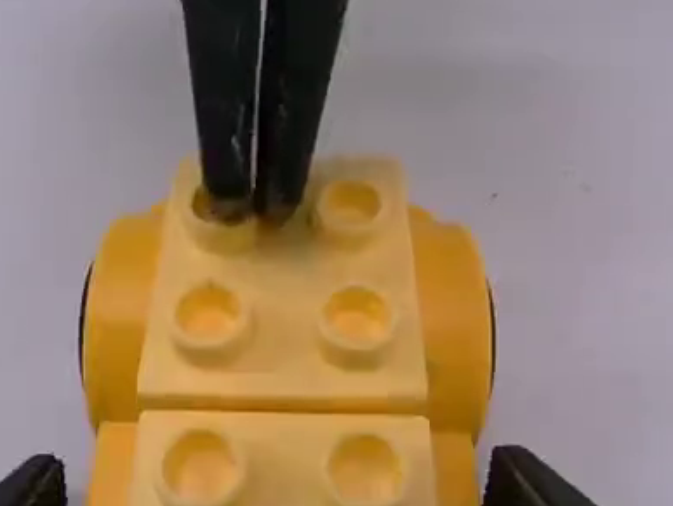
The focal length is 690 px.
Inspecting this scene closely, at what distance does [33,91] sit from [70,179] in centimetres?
3.3

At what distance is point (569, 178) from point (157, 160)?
92 mm

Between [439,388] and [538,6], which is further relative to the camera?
[538,6]

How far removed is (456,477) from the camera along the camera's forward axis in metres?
0.084

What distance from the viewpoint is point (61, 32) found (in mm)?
176

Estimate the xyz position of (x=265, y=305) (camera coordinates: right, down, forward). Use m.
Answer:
(-0.009, 0.006, 0.080)

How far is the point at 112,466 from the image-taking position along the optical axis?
0.080m

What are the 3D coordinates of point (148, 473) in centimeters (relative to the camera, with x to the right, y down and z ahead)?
(-2.0, 2.3, 7.0)

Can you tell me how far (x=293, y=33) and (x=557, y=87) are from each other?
0.403 ft

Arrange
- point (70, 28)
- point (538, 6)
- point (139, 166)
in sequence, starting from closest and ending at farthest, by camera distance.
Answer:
point (139, 166)
point (70, 28)
point (538, 6)

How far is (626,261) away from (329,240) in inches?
3.27

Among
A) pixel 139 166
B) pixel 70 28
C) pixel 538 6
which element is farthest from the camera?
pixel 538 6

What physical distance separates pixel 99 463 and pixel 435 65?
0.133 meters

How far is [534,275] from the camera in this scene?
0.458ft

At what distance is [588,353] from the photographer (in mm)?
130

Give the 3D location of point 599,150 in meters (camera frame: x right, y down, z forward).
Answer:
(0.061, -0.024, 0.163)

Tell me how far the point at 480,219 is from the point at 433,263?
0.060 meters

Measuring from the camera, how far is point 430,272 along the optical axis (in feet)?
0.294

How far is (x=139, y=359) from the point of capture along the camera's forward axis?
0.250 feet

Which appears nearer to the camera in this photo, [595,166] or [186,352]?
[186,352]

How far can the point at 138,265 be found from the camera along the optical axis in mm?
88

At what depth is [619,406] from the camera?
4.89 inches

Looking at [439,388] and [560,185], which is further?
[560,185]
